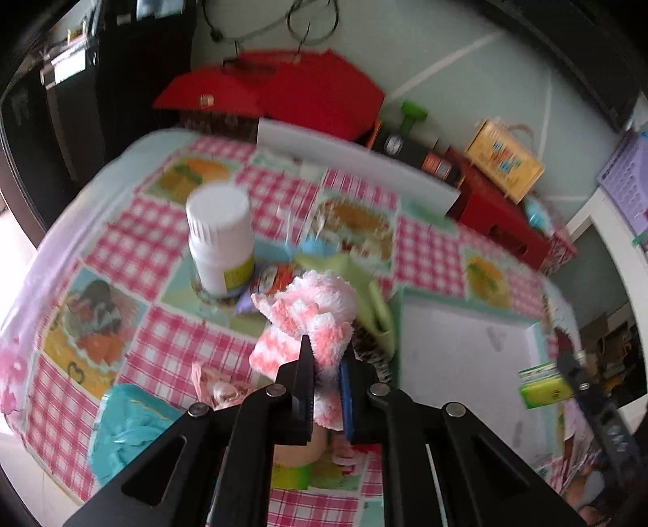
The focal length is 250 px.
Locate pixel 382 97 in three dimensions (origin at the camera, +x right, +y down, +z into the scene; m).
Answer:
(0.142, -0.433, 0.468)

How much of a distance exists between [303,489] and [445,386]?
0.183 m

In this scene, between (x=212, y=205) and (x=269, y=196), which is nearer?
(x=212, y=205)

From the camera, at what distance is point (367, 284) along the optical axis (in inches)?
8.90

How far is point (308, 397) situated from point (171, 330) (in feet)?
0.628

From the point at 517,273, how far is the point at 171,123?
929 millimetres

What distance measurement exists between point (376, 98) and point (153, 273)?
1.812 feet

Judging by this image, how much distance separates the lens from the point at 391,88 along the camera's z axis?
20.08 inches

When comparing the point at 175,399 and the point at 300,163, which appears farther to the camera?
the point at 300,163

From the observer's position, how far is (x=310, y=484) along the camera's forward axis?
0.162m

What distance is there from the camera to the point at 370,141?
385 mm

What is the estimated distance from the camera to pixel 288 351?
0.119 metres

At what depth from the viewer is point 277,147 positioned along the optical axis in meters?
0.422

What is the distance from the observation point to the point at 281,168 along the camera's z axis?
35.6 centimetres

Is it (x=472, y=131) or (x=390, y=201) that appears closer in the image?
(x=390, y=201)

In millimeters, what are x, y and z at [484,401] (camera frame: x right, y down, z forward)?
(200, 151, 232)

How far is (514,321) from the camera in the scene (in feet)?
0.982

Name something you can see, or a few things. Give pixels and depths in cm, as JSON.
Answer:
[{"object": "tablecloth", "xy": [162, 227], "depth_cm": 25.3}]
